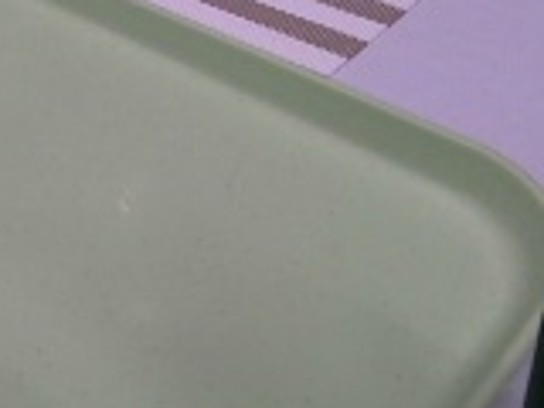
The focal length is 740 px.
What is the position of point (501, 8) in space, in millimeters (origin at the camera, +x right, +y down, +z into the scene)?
(71, -63, 263)

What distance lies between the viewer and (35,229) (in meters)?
0.18

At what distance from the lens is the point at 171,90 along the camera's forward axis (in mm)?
219

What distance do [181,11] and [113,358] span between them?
0.461 feet

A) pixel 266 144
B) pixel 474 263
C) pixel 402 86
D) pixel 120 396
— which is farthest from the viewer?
pixel 402 86

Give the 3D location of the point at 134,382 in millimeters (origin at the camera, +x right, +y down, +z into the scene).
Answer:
(-29, 37, 151)

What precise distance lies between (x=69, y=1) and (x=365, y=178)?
0.12 m

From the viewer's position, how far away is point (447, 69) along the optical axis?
0.24 meters

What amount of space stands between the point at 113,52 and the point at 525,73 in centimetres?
12.1

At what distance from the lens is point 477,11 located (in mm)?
261

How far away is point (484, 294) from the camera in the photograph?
0.17 meters

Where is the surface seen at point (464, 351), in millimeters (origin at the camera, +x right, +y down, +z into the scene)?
(38, 31, 163)

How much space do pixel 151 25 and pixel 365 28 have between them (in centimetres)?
6.9

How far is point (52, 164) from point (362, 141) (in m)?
0.08

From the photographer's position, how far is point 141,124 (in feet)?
0.68

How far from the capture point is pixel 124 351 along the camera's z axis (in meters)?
0.16

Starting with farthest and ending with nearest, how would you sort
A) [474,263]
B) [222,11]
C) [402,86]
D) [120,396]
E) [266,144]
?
[222,11], [402,86], [266,144], [474,263], [120,396]

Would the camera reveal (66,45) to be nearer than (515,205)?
No

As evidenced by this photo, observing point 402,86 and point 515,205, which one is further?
point 402,86

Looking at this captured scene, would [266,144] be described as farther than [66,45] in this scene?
No

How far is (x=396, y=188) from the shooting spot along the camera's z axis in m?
0.20

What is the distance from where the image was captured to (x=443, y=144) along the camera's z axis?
0.20 meters

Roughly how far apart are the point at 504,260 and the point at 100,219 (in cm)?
9.4
